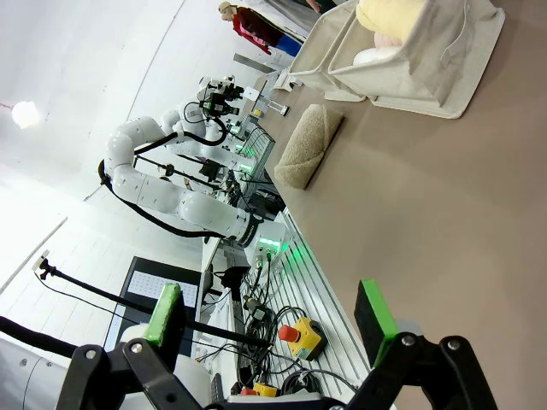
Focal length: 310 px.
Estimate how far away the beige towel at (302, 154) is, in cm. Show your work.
Actual span ≈ 20.1 cm
Opposite edges: (287, 184), (326, 108)
Span in pixels = √((326 − 287)² + (184 − 108)²) = 85 px
Depth = focal length × actual span ÷ span in pixels = 310 × 20.1 ÷ 85 = 73.3 cm
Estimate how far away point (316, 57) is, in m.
0.836
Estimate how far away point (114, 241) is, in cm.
359.7
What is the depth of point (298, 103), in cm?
114.3
